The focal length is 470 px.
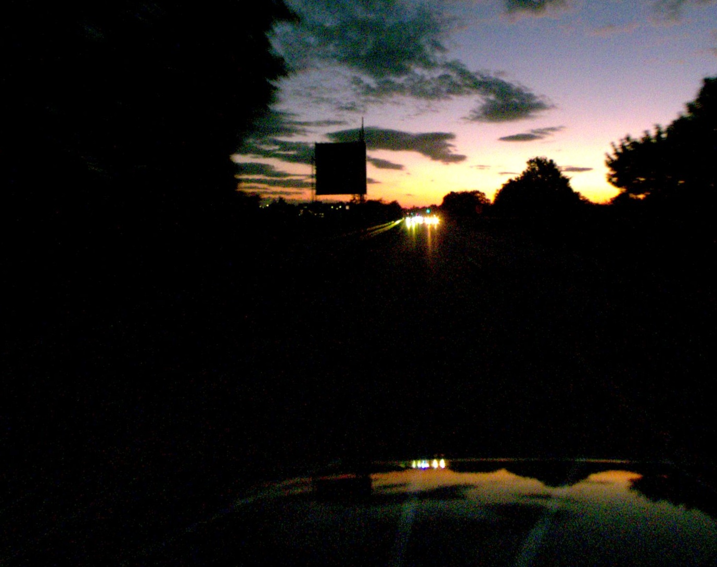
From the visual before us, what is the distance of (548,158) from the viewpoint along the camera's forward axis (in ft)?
241

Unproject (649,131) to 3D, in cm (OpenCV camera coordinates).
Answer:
(2453, -1281, 3571)

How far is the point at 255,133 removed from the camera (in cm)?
1321

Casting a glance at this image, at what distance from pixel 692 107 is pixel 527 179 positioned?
4689 centimetres

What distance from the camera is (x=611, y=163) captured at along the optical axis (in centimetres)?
3978

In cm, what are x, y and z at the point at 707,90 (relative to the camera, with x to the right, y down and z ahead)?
(2308, -1271, 2712)

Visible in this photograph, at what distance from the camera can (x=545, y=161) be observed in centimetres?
7268

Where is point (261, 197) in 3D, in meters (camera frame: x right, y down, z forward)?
(-3.17, -3.01, 16.22)

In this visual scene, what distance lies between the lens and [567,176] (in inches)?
2844

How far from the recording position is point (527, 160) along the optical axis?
73.9 metres

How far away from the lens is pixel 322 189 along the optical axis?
33.8 m

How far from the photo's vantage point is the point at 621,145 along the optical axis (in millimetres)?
38037

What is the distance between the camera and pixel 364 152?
32.6m
